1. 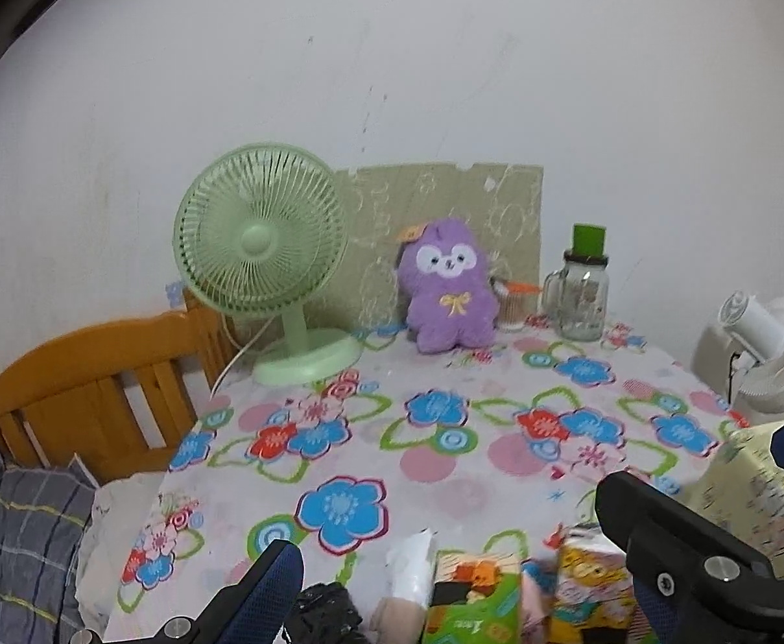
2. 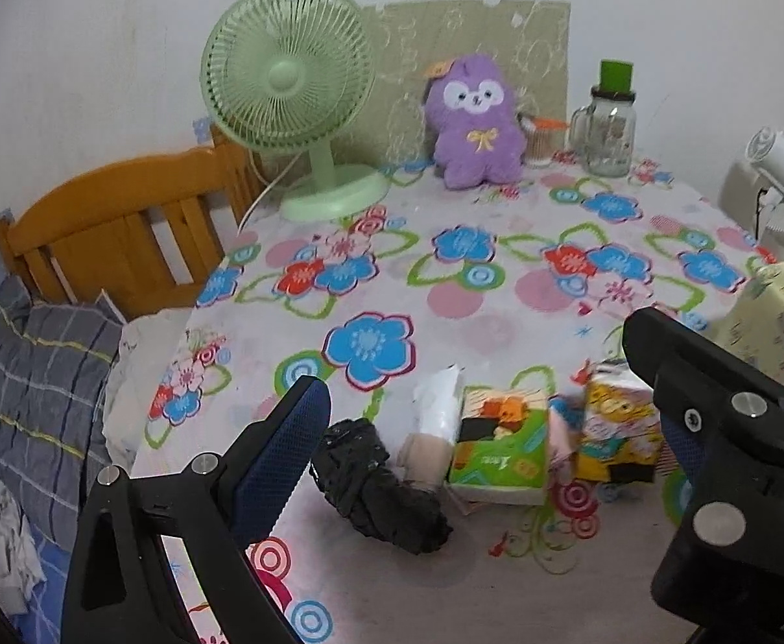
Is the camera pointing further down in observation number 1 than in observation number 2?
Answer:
No.
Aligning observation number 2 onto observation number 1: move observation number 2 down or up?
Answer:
Down.
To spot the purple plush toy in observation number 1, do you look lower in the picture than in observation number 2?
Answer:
Yes.
